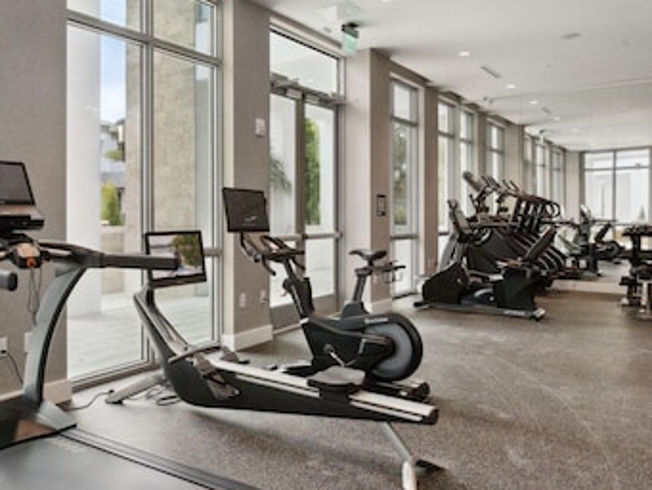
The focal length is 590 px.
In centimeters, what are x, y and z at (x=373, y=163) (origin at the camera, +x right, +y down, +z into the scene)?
(54, -101, 741)

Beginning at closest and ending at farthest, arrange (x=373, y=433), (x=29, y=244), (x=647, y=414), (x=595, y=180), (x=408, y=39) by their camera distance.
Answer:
(x=29, y=244), (x=373, y=433), (x=647, y=414), (x=408, y=39), (x=595, y=180)

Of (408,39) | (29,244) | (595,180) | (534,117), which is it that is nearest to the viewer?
(29,244)

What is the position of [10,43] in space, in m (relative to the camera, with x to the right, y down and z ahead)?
(-1.90, -1.22, 3.25)

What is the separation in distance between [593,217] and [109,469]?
7674 millimetres

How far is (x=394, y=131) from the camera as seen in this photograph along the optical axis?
28.1 feet

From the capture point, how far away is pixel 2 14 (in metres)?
3.21

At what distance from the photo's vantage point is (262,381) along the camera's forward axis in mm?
3354

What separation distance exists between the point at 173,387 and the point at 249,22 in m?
3.55

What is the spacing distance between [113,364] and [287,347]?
1.68 m

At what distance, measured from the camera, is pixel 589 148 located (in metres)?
8.67

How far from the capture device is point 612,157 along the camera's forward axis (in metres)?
8.39

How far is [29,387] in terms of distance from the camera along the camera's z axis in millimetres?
2820

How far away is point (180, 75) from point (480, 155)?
277 inches

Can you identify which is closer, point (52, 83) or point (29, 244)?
point (29, 244)

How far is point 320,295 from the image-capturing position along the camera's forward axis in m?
7.19

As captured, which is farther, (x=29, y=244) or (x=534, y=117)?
(x=534, y=117)

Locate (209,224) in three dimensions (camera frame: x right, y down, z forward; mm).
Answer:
(-1085, -188, 5335)

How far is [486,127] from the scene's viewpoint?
431 inches

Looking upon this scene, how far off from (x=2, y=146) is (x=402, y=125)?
20.9 ft

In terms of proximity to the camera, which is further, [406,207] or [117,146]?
[406,207]

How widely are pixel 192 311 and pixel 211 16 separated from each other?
2.71 m

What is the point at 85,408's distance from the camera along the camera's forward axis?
11.9 ft
